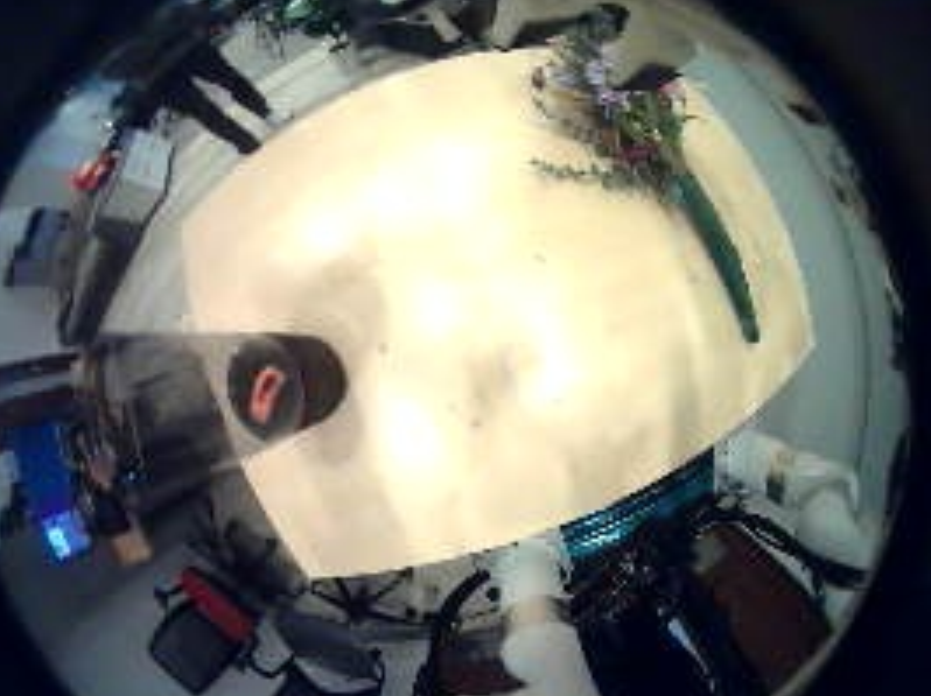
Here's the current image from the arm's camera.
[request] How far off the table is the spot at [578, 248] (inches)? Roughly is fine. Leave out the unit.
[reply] 0
